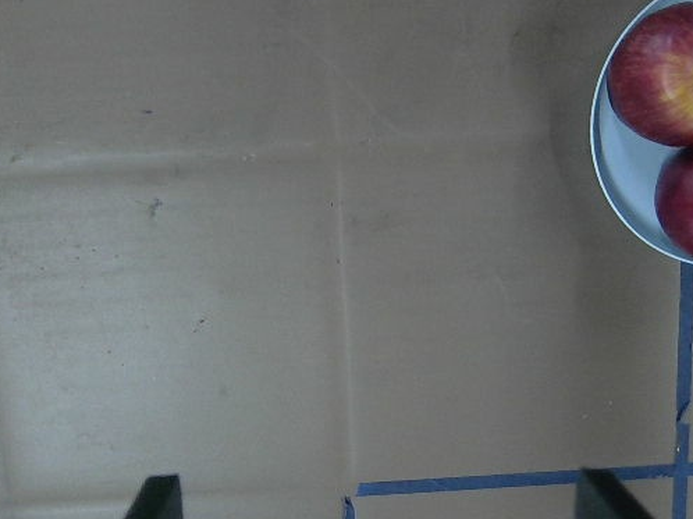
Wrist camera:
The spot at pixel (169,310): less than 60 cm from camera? yep
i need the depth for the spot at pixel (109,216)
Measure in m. approximately 0.416 m
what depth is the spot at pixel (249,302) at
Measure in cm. approximately 42.8 cm
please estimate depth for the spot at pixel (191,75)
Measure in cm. approximately 40.3 cm
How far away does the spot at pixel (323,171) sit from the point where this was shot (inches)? approximately 16.4 in
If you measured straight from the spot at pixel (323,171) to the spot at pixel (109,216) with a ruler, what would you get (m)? approximately 0.143 m
